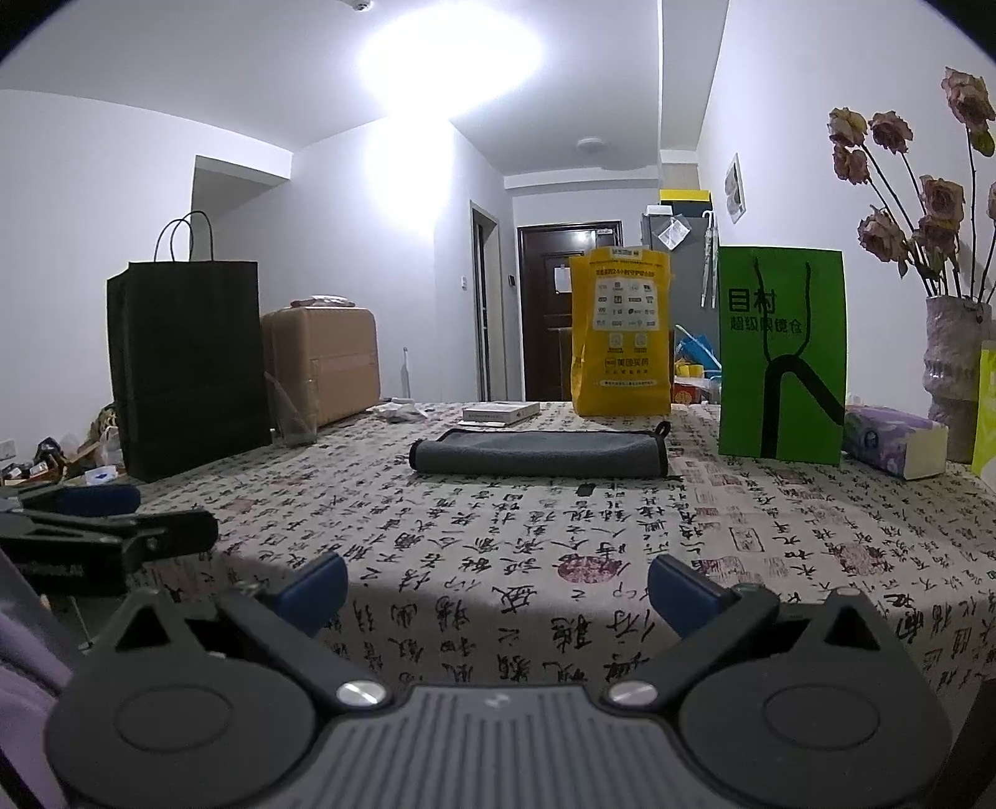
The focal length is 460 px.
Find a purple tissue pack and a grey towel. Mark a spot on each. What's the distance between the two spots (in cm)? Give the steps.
Purple tissue pack: at (897, 453), depth ≈ 39.2 cm
Grey towel: at (530, 453), depth ≈ 50.2 cm
Offset across the image ≈ 42.9 cm
Depth offset = 50.2 − 39.2 = 11.0 cm
Straight-line distance = √(offset across the image² + depth offset²) = √(42.9² + 11.0²) = 44.3 cm
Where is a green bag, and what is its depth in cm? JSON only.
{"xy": [783, 307], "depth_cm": 46.9}
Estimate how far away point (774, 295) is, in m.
0.47
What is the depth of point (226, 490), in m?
0.49
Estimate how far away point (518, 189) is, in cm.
454.1
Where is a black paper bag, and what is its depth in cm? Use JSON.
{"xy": [185, 338], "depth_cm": 56.0}
